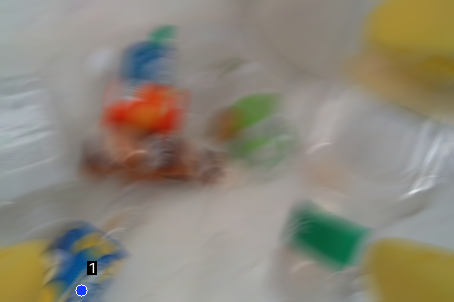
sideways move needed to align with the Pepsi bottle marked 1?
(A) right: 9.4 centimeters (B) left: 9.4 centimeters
(B) left: 9.4 centimeters
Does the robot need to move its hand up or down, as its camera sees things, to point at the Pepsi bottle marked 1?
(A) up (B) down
(B) down
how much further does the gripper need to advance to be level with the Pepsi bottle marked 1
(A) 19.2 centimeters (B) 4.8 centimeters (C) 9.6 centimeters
(C) 9.6 centimeters
